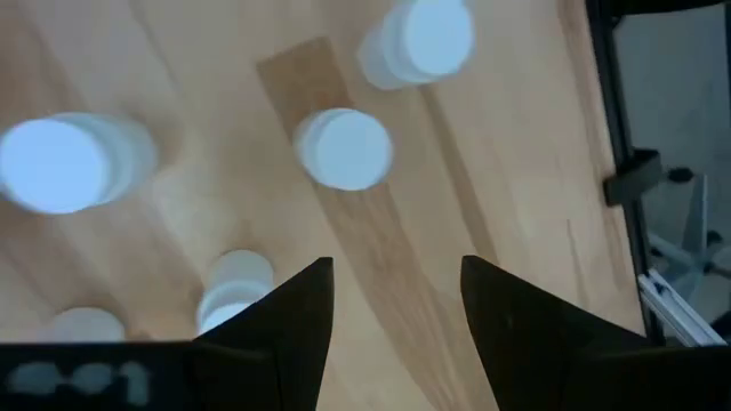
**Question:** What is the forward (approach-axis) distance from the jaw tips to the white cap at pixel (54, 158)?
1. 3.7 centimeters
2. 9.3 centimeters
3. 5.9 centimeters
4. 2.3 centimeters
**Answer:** 1. 3.7 centimeters

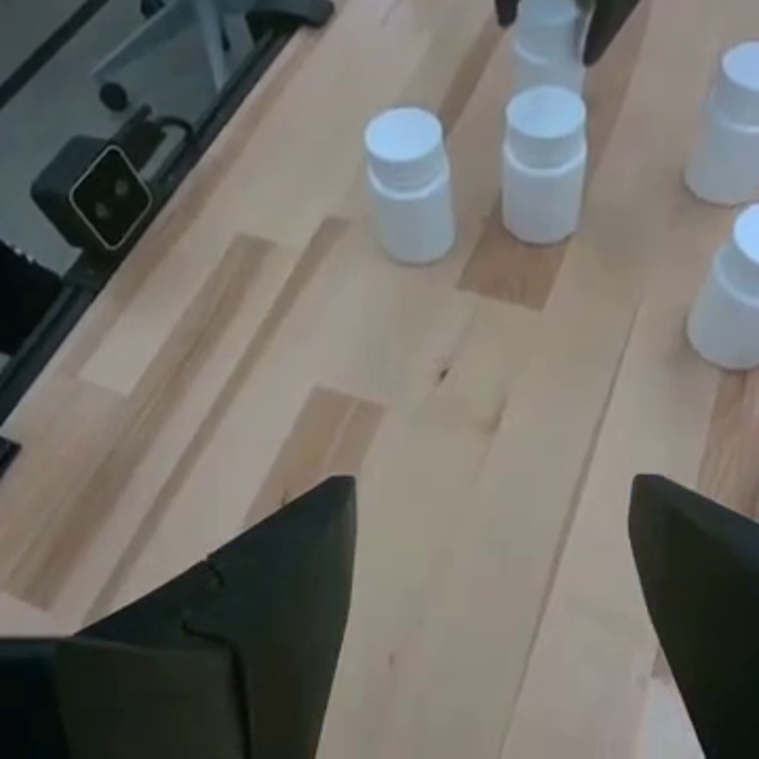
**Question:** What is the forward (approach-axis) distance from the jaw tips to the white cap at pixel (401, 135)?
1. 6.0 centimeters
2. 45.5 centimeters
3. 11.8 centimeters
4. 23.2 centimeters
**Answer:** 4. 23.2 centimeters

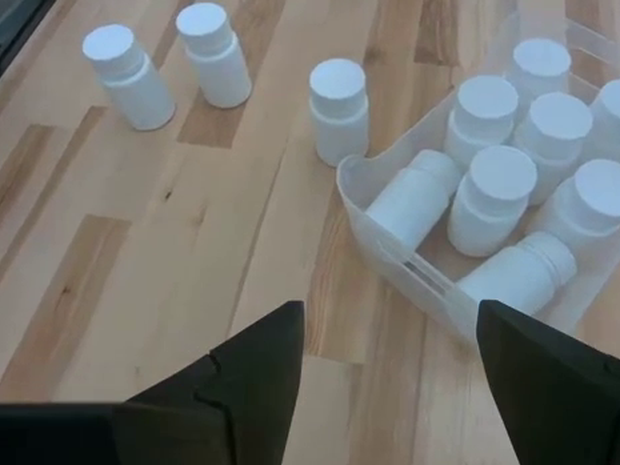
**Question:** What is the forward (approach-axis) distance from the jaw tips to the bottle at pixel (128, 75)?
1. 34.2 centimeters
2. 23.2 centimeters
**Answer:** 2. 23.2 centimeters

